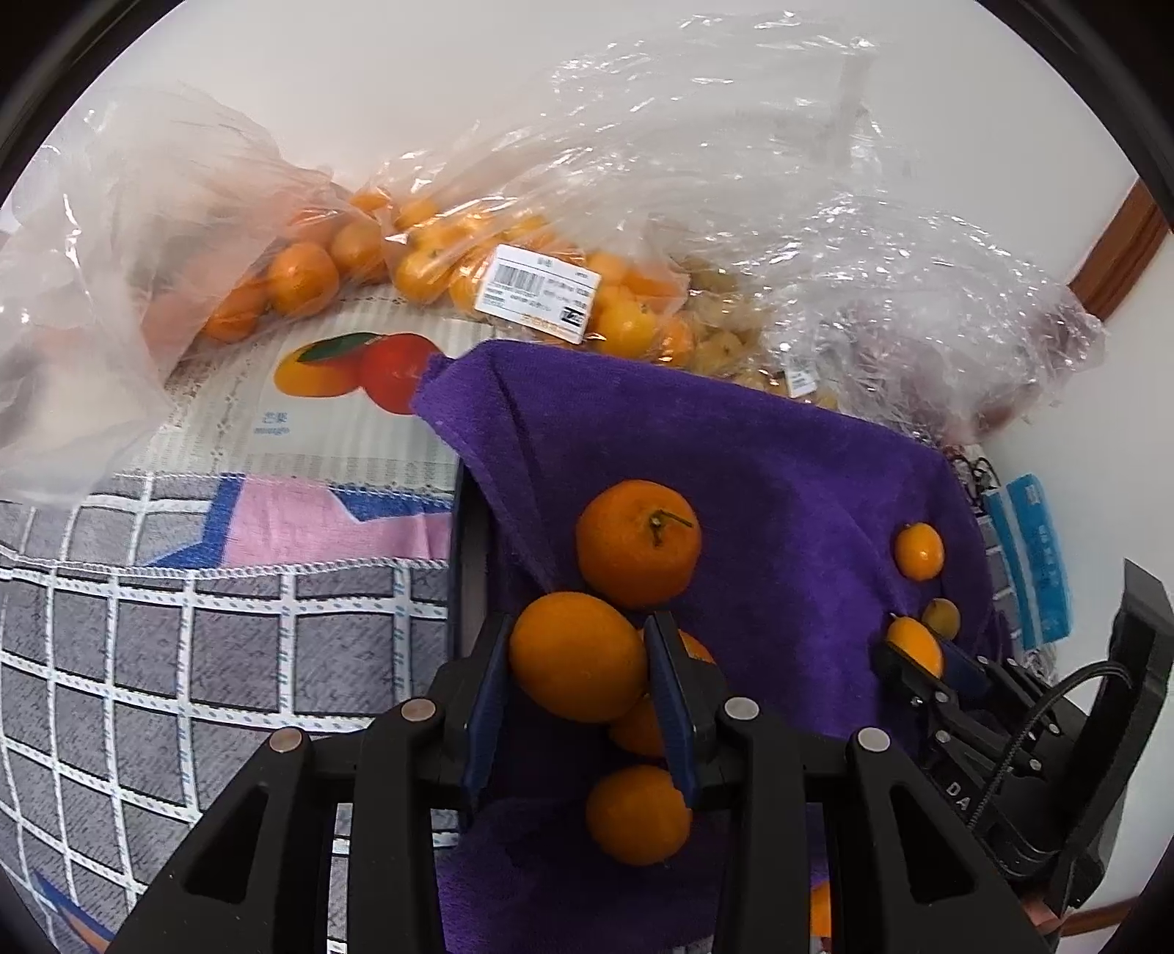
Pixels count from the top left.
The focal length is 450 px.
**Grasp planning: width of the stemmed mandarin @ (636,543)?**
To fit around the stemmed mandarin @ (636,543), the fingers should spread 4.1 cm.

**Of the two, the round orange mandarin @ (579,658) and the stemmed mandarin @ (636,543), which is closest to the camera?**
Weighing the round orange mandarin @ (579,658) against the stemmed mandarin @ (636,543) for camera distance, the nearer is the round orange mandarin.

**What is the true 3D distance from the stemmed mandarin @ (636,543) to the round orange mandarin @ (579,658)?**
The 3D distance between the stemmed mandarin @ (636,543) and the round orange mandarin @ (579,658) comes to 4.5 cm.

